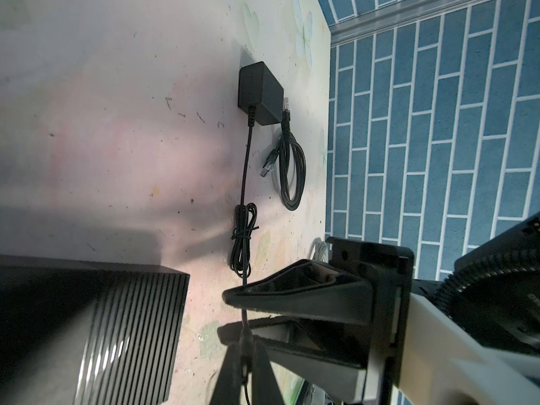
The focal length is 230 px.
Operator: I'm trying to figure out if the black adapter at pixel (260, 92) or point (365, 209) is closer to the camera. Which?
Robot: black adapter at pixel (260, 92)
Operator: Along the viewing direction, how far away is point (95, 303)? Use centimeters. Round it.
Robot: 8
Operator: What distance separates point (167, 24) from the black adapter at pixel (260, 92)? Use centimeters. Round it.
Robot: 9
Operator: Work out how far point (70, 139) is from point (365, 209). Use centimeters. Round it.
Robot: 64
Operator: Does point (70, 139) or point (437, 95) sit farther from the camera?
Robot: point (437, 95)
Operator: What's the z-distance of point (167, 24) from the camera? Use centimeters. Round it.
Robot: 15
